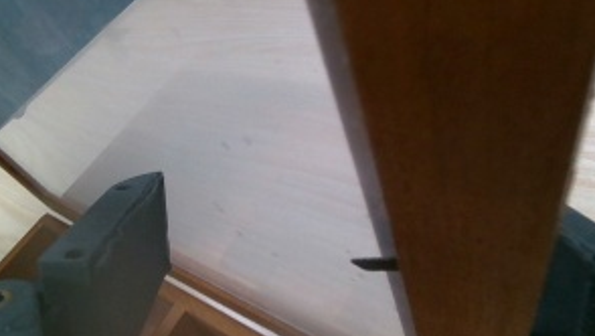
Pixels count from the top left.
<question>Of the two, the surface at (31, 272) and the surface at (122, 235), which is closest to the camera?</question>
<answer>The surface at (122, 235) is the nearer one.</answer>
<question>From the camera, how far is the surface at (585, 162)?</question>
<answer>The surface at (585, 162) sits about 9.5 inches away.</answer>
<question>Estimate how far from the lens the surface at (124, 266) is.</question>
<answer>Depth: 3.1 inches.</answer>
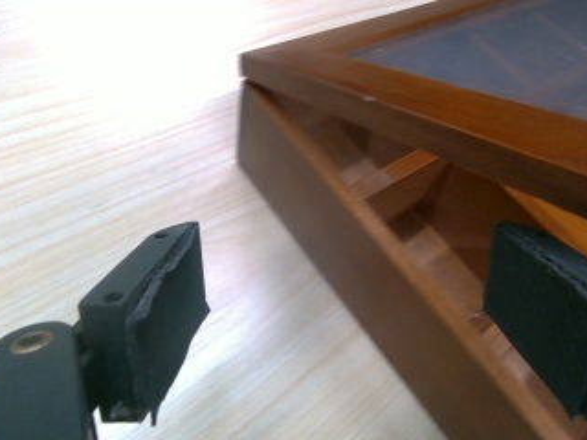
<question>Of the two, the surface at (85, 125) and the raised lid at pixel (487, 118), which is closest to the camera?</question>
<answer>The raised lid at pixel (487, 118) is the nearer one.</answer>
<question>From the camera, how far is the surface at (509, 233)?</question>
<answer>The surface at (509, 233) sits about 3.3 inches away.</answer>
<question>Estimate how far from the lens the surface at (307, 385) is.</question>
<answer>Depth: 6.0 inches.</answer>
